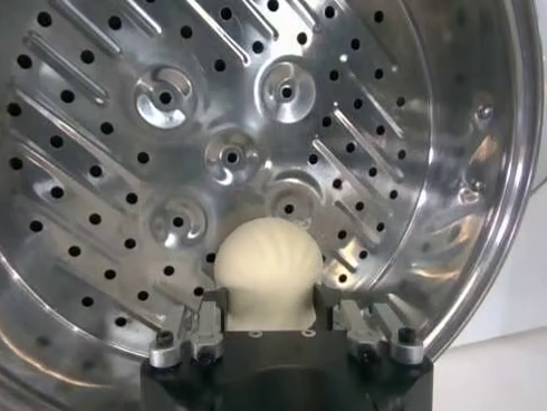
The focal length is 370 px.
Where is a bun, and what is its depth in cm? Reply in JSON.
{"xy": [267, 261], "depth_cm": 22.3}
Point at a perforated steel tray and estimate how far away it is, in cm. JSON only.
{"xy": [121, 169], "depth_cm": 20.8}
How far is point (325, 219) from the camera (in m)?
0.243
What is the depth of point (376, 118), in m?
0.243
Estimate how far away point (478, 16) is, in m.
0.186
